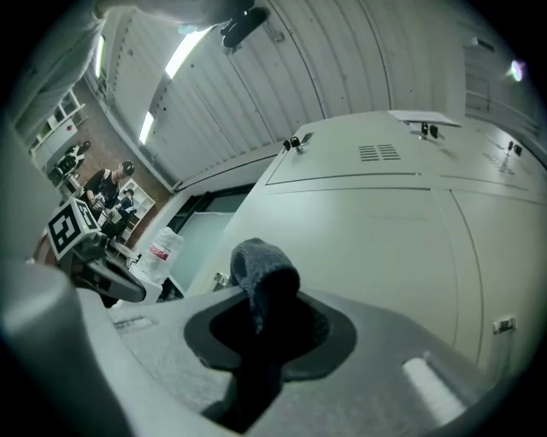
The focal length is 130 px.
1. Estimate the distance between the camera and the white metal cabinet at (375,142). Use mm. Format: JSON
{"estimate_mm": 196}
